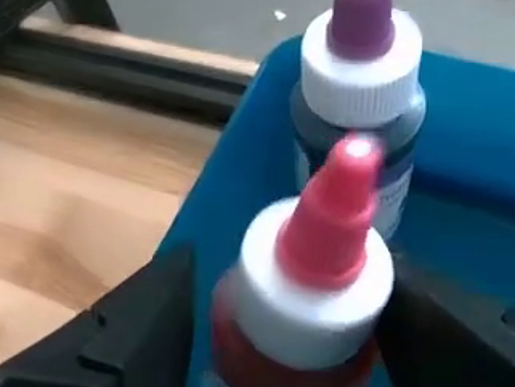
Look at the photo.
Reading the picture upward from its lower edge, which comes last, the red bottle seen at (313, 285) or the dark bottle seen at (360, 76)?
=> the dark bottle
After turning the picture upside down, would the dark bottle seen at (360, 76) end up nearer the top edge than the red bottle seen at (313, 285)?
=> no
